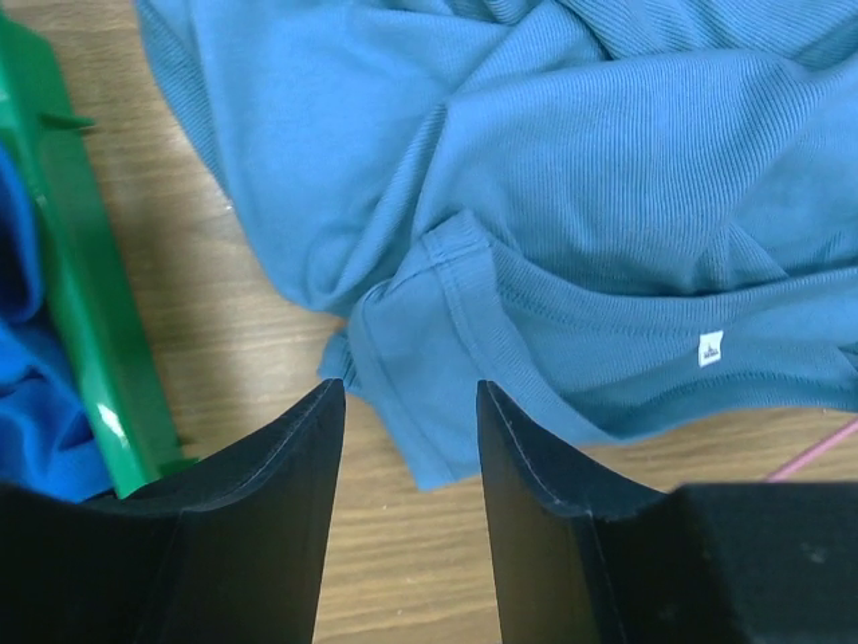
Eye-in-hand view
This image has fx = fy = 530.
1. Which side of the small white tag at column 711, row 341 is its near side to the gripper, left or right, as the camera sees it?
left
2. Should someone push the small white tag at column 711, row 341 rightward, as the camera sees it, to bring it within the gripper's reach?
no
